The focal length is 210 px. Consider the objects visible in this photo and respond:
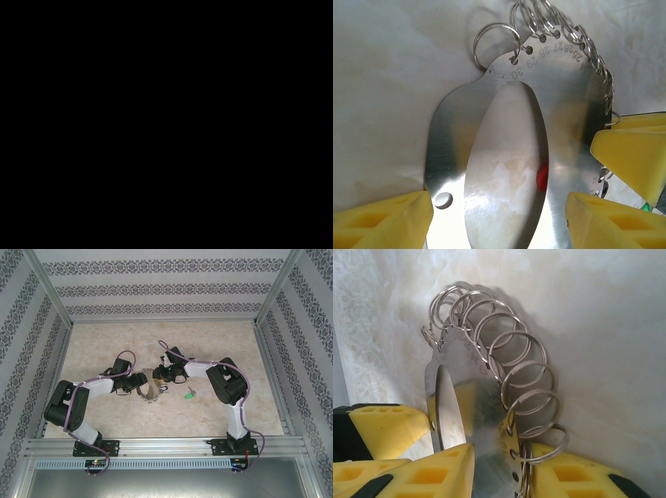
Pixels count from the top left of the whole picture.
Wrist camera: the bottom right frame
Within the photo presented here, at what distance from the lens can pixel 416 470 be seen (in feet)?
0.221

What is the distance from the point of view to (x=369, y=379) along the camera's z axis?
0.298m

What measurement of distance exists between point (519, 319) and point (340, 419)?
16.2cm

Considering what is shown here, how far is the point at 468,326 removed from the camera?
0.100 metres

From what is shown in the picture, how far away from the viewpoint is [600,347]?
6.6cm

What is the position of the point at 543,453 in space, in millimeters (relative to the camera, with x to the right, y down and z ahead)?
(17, 30, 79)

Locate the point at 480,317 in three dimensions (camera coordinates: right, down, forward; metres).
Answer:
(-0.010, -0.029, 0.104)

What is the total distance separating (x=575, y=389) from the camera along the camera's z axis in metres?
0.076

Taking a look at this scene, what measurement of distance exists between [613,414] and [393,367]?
210 millimetres

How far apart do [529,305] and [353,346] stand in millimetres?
355

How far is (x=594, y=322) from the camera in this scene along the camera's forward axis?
6.6 cm

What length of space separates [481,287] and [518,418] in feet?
0.216

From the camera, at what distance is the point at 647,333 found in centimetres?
5.7

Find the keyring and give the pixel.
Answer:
[510,410]

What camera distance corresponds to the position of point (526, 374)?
0.091 meters

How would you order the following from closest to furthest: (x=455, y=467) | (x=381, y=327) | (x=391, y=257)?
(x=455, y=467)
(x=391, y=257)
(x=381, y=327)

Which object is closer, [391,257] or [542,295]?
[542,295]

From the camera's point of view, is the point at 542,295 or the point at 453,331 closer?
the point at 542,295
